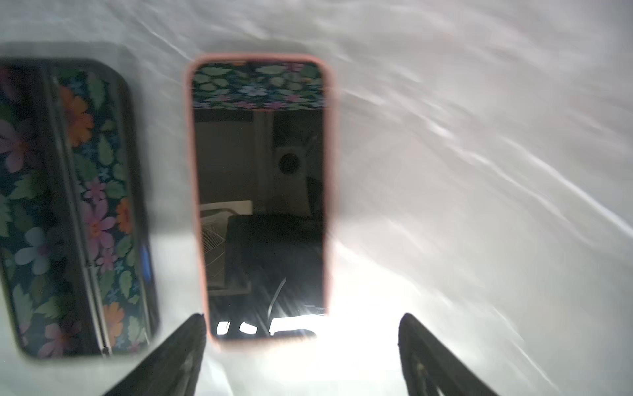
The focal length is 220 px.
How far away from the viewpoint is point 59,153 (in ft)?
0.381

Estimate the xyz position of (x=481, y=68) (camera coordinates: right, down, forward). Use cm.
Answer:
(10.7, -7.4, 13.3)

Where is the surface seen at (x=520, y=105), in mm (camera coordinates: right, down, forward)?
(135, -55, 137)

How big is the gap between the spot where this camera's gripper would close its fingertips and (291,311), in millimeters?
53

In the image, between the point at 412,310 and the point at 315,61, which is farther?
the point at 412,310

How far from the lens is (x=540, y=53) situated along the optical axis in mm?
134

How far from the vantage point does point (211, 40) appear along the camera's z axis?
121mm

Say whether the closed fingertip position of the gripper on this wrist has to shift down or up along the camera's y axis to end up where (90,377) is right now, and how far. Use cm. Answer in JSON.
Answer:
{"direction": "down", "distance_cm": 5.6}

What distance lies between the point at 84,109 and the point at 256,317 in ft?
0.474

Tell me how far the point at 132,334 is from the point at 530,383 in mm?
283

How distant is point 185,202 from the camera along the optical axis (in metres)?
0.131

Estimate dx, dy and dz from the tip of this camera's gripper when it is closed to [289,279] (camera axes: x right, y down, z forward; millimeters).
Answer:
(-9, -4, 46)

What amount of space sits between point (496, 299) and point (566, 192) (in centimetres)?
8.1

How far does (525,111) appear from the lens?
13.8cm

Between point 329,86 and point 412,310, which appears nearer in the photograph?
point 329,86

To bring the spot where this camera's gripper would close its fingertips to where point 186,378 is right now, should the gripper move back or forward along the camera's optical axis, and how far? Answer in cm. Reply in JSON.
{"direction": "back", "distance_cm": 2.8}

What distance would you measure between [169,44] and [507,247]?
240 millimetres

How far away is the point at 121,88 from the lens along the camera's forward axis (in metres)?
0.117

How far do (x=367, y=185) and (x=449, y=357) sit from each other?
8.9 cm

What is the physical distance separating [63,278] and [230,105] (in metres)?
0.133

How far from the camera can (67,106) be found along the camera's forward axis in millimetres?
113

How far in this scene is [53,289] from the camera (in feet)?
0.413

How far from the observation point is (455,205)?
5.63 inches

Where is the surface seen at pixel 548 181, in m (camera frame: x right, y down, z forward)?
(0.161, -0.012, 0.145)

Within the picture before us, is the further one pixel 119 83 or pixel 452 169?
pixel 452 169
